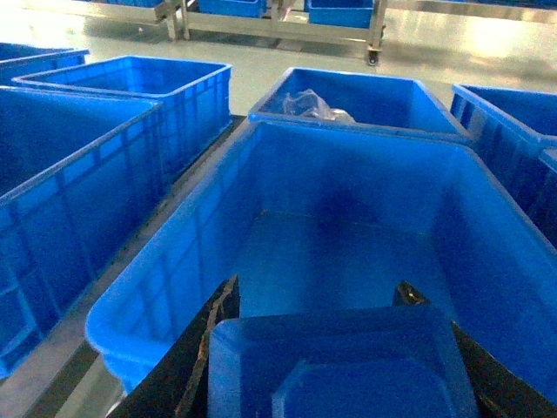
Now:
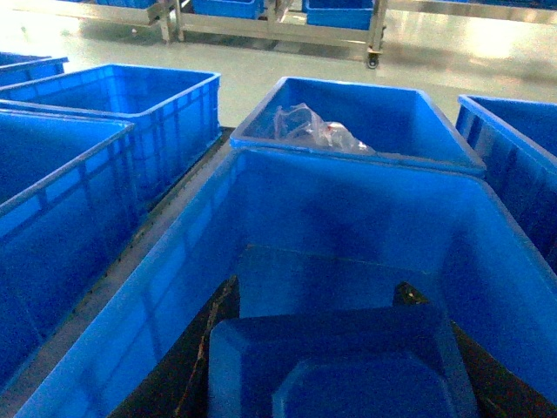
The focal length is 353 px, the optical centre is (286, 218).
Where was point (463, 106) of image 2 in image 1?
[456, 94]
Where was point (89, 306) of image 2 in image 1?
[128, 255]
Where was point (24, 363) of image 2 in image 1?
[82, 293]
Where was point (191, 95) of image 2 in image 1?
[207, 82]
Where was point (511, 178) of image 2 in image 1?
[497, 153]
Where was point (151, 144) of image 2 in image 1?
[174, 124]
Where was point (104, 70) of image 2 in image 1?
[124, 62]
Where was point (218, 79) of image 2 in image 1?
[229, 70]
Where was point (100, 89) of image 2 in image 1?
[120, 79]
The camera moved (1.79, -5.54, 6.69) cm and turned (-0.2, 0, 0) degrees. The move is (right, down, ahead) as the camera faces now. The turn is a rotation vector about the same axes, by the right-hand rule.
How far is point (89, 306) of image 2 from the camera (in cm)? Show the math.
Match in image 1: (128, 255)
Lens distortion: small
Corrected for the turn = (128, 255) rotated by (0.2, 0, 0) degrees = (128, 254)
Shift in y = 254 - 306 = -52 px
Pixels from centre = 254 - 218 = 36 px
Depth = (focal length · move down - pixels from centre · move ahead) / shift = (353 · (-5.54) - 36 · 6.69) / (-52) = (-1955.62 - 240.84) / (-52) = -2196.46 / (-52) = 42.2 cm
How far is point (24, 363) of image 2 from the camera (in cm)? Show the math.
Match in image 1: (82, 293)
Lens distortion: small
Corrected for the turn = (82, 293) rotated by (0.2, 0, 0) degrees = (82, 292)
Shift in y = 292 - 363 = -71 px
Pixels from centre = 292 - 218 = 74 px
Depth = (focal length · move down - pixels from centre · move ahead) / shift = (353 · (-5.54) - 74 · 6.69) / (-71) = (-1955.62 - 495.06) / (-71) = -2450.68 / (-71) = 34.5 cm
